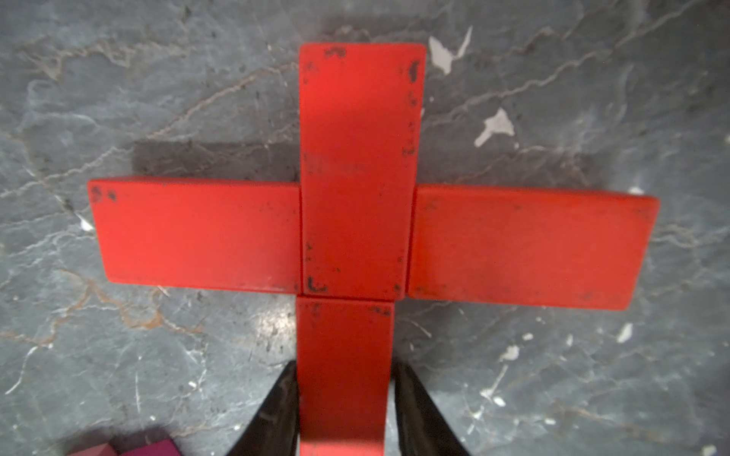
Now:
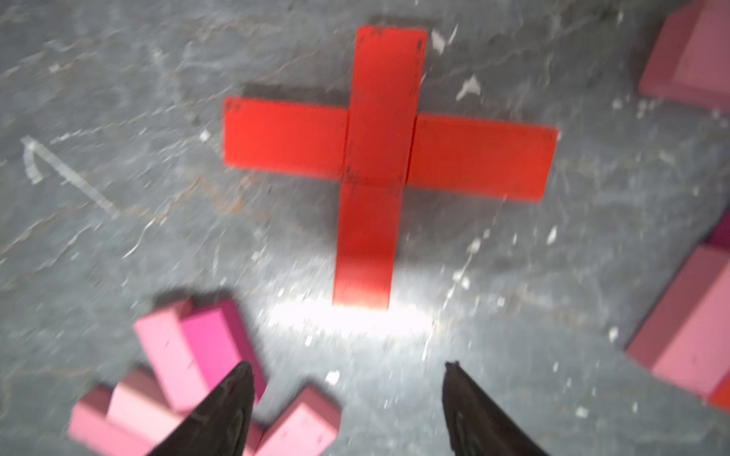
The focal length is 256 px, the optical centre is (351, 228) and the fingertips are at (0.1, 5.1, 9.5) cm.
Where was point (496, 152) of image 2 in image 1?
[552, 242]
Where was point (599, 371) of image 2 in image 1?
out of view
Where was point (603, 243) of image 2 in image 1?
[701, 338]
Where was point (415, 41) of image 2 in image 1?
[405, 63]
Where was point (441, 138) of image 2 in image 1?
[459, 221]
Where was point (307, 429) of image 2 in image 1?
out of view
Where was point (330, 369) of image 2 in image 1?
out of view
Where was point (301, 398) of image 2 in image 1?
out of view
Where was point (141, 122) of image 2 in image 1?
out of view
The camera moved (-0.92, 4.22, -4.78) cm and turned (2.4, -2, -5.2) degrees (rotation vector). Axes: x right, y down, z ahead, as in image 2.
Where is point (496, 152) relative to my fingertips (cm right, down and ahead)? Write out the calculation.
Match in image 1: (552, 242)
Lens distortion: small
Corrected for the turn = (552, 242) rotated by (-2.4, 2, 5.2) degrees = (565, 273)
Disparity in y = 273 - 152 = 121 px
Pixels from centre = 273 - 228 = 45 px
Depth = (focal length * move down - pixels from centre * move ahead) / disparity = (256 * 4.22 - 45 * (-4.78)) / 121 = (1080.32 - (-215.1)) / 121 = 1295.42 / 121 = 10.7 cm
Right of the camera ≈ 6.1 cm
Down from the camera ≈ -3.0 cm
From the fingertips = (right, down, depth) - fingertips = (6.1, -3.0, 10.7) - (0.1, 5.1, 9.5) = (6.0, -8.1, 1.2) cm
Between the fingers? no
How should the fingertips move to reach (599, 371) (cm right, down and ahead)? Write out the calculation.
Match in image 1: out of view, so can't triangulate
Depth ≈ 14.2 cm
Right of the camera ≈ 13.8 cm
Down from the camera ≈ 7.4 cm
From the fingertips = (right, down, depth) - fingertips = (13.8, 7.4, 14.2) - (0.1, 5.1, 9.5) = (13.7, 2.3, 4.7) cm
Between the fingers? no
